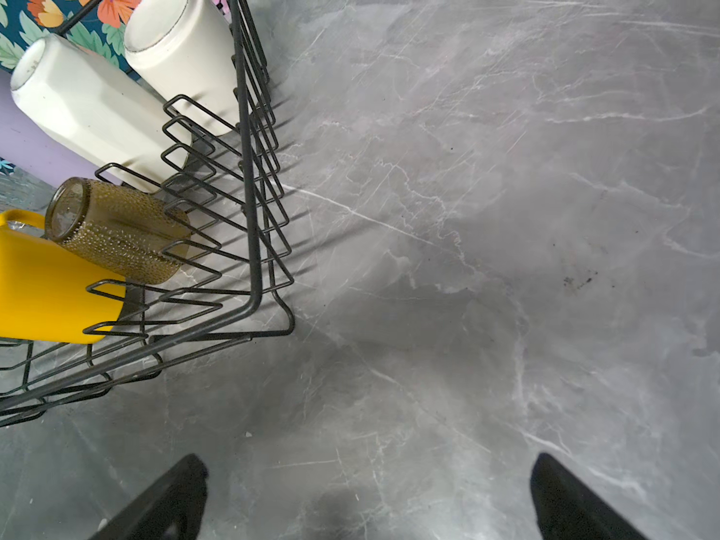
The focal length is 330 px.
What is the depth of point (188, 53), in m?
0.25
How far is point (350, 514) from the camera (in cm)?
21.8
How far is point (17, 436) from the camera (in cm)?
38.2
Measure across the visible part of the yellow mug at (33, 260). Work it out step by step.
Real size ≈ 11.6 cm
Edge pixels: (24, 339), (39, 215)
Size in pixels = √((39 - 24)² + (339 - 215)²) = 125 px
